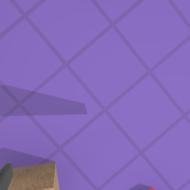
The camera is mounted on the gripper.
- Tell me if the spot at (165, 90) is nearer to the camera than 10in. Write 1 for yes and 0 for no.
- 1
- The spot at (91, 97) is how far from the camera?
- 7.1in
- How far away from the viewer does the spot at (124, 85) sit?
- 7.2in
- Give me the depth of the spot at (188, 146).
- 7.8in
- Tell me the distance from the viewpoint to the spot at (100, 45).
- 6.9in
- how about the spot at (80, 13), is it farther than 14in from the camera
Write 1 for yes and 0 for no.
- 0
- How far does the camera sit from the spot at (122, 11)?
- 6.9in
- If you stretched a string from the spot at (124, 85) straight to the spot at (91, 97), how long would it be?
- 1.2in
